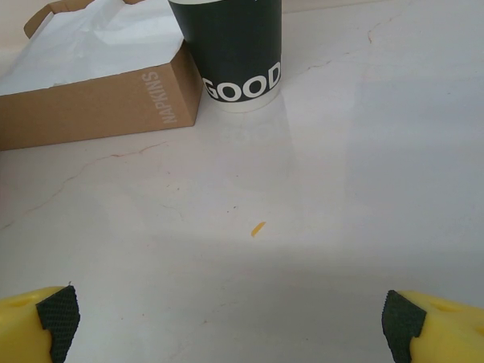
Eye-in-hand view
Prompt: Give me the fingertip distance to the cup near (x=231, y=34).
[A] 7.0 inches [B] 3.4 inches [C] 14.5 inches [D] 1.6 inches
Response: A

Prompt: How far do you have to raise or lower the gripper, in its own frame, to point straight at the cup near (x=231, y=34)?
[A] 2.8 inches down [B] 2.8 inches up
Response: B

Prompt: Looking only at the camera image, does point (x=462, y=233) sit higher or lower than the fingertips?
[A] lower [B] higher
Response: B

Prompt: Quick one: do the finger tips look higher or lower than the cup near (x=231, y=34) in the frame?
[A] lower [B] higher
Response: A

